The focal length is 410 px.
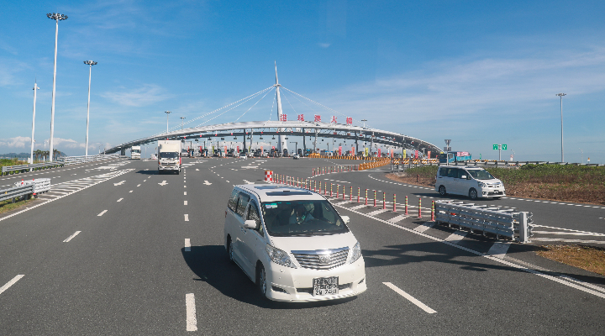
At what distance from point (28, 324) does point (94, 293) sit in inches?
51.4

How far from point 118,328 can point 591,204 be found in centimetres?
2347

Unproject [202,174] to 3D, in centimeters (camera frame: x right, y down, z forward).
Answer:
(-1099, 69, 4447)

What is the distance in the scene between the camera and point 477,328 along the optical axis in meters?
5.51

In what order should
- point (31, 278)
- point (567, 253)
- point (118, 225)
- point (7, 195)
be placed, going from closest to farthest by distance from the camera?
point (31, 278), point (567, 253), point (118, 225), point (7, 195)

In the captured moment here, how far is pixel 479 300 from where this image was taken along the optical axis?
661cm

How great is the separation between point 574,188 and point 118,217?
2677 centimetres

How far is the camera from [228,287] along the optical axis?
7.14m

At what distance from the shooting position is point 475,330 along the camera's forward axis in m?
5.42

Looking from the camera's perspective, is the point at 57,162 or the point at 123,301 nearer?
the point at 123,301

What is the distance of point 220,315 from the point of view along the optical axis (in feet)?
19.2

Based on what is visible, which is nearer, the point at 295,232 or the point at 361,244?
the point at 295,232

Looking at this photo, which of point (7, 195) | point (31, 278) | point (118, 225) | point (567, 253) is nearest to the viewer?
point (31, 278)

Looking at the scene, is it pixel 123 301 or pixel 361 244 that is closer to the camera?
pixel 123 301

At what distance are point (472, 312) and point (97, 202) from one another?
61.6 feet

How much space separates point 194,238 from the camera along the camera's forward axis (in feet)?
37.7

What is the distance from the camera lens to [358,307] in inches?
248

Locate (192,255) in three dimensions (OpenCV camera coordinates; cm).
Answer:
(-257, 206, 952)

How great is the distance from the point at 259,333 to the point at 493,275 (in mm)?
5216

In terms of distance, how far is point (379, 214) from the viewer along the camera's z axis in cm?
1683

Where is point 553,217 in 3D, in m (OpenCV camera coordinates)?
(9.92, 1.94, 16.06)

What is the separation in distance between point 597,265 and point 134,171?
46.6m

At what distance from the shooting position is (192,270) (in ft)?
27.2
